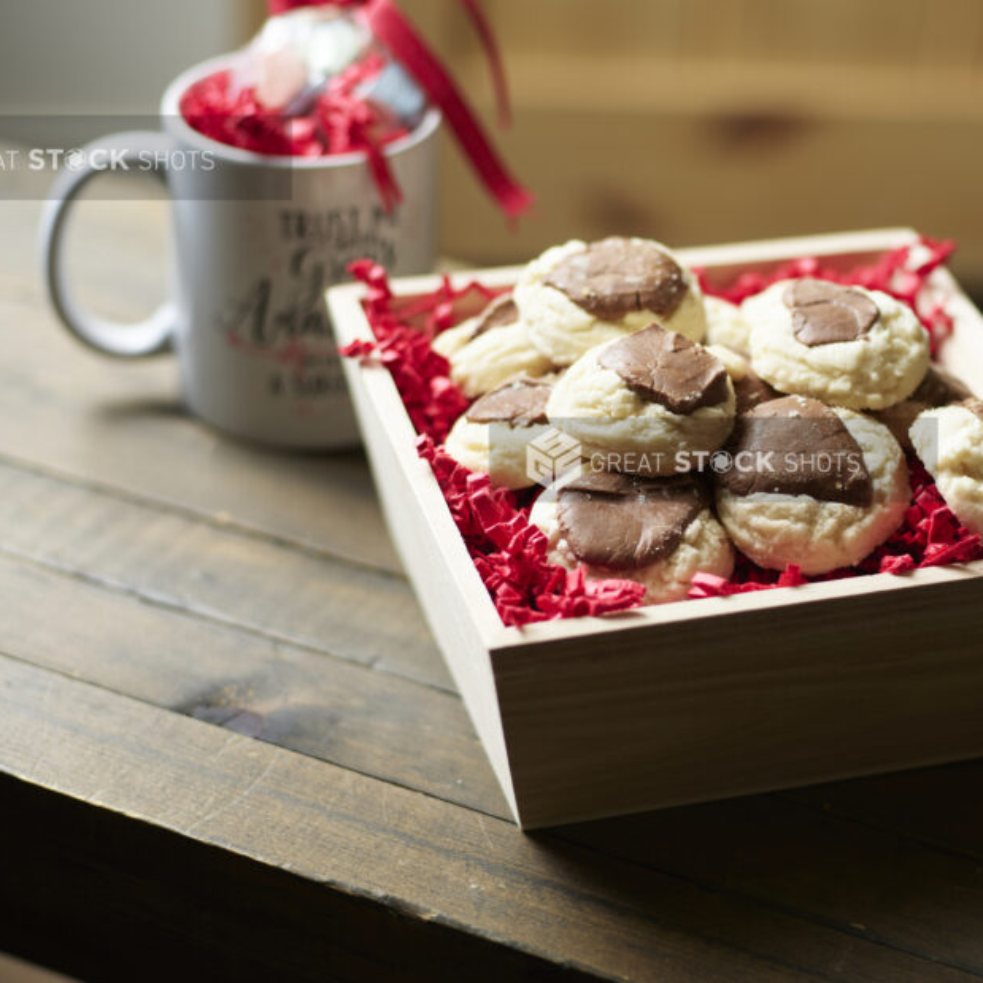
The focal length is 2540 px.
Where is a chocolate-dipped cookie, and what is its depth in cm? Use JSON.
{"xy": [634, 531], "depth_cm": 68.3}
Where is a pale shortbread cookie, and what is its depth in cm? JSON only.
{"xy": [655, 574], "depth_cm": 67.7}
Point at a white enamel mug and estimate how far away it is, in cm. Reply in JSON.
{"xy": [253, 269], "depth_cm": 80.8}
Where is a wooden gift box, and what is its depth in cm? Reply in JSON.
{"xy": [769, 642], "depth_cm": 67.0}
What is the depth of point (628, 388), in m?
0.696
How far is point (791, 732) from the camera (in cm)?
70.4
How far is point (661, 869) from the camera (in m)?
0.699
